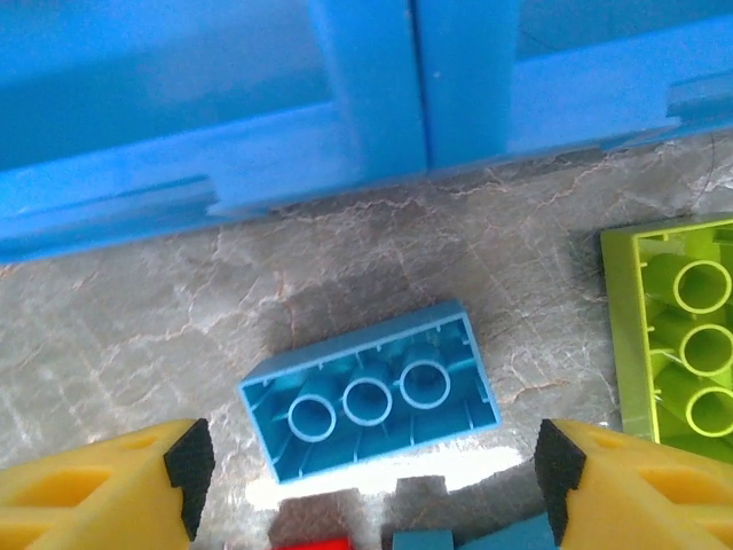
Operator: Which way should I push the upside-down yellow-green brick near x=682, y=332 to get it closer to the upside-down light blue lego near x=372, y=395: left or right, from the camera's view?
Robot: left
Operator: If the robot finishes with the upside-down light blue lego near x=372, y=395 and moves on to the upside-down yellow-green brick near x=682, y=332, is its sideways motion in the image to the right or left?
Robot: right
